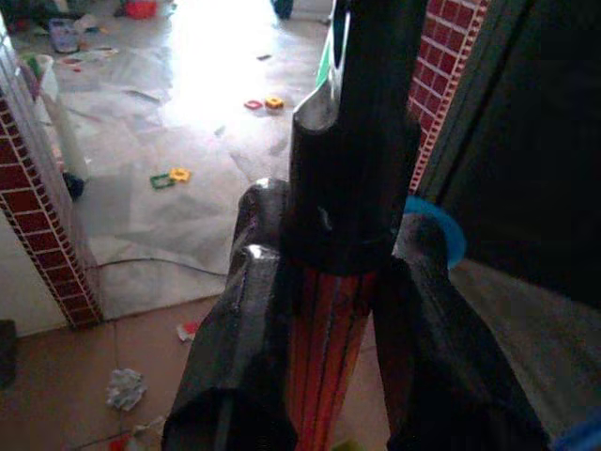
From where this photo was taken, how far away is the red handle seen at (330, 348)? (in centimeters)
Its depth is about 9.2 cm.
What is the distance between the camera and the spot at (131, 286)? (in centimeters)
Approximately 101.7 cm.
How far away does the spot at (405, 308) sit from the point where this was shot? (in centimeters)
It's roughly 6.7 cm from the lens.
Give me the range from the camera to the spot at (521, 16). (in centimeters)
I'd estimate 81.7 cm.
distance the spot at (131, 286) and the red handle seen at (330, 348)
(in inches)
The distance is about 41.1 in.
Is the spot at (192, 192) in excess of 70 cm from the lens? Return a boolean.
true
